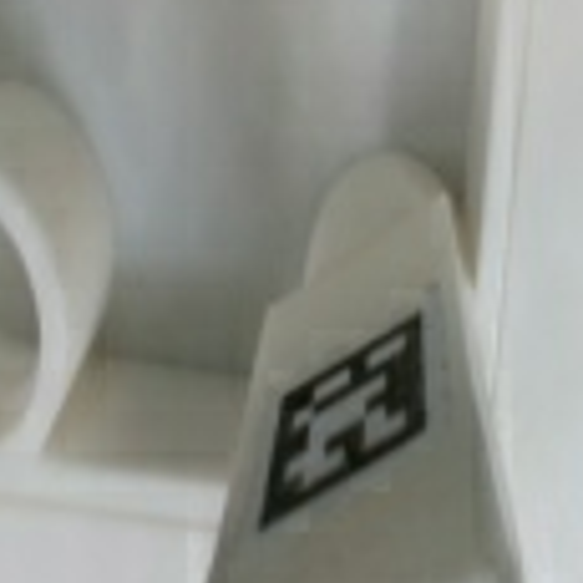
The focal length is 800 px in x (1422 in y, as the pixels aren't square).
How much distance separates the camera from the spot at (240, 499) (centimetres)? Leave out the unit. 9.8
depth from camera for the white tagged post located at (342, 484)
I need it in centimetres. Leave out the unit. 8.8
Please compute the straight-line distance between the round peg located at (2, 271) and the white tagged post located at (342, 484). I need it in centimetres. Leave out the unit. 9.5
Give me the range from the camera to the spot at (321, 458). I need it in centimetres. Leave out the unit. 9.4
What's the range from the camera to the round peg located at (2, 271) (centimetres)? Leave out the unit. 16.1
